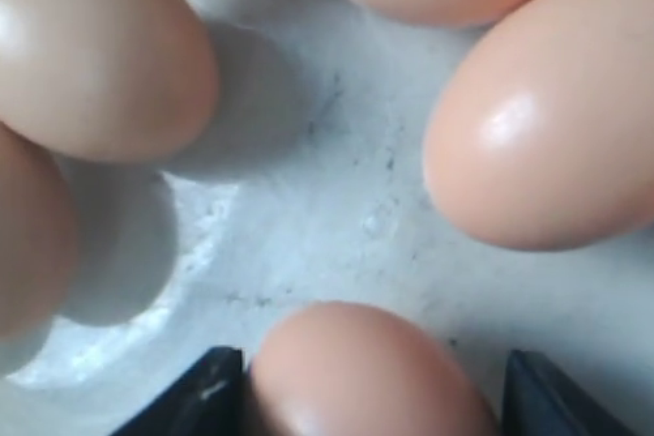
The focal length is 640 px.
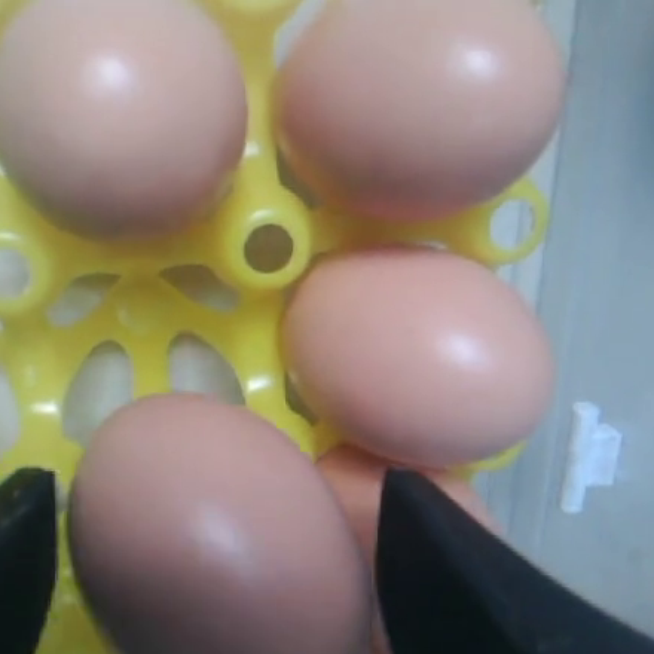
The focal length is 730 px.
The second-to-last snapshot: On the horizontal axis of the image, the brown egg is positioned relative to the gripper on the right.
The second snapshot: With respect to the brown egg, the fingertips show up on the right side of the frame.
